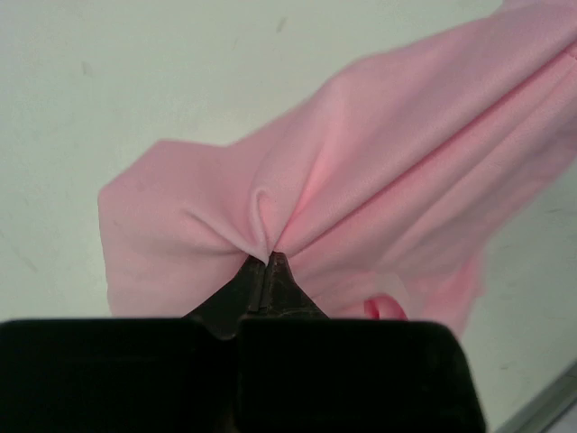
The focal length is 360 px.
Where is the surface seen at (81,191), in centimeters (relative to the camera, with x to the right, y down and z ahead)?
(-19.1, -2.7, 33.6)

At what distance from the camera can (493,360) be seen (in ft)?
1.22

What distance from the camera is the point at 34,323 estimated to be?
0.04 metres

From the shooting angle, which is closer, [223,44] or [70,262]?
[70,262]

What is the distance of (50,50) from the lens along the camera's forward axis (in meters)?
0.35

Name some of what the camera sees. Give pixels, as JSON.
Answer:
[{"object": "pink cloth", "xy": [361, 171]}]

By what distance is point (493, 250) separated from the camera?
39.0 cm

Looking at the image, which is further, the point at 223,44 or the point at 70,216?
the point at 223,44

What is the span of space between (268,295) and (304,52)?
0.36 metres

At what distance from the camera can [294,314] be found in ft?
0.27

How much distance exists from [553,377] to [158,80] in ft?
1.72

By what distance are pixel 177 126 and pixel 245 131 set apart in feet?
0.23

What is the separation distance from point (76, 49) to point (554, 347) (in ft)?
1.96

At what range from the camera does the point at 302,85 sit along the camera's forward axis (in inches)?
15.16

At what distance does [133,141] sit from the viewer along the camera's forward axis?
350 millimetres

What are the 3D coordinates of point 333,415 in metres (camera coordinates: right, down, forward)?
(0.004, 0.017, 0.030)

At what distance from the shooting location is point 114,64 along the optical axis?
1.177 ft

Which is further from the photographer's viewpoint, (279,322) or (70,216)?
(70,216)
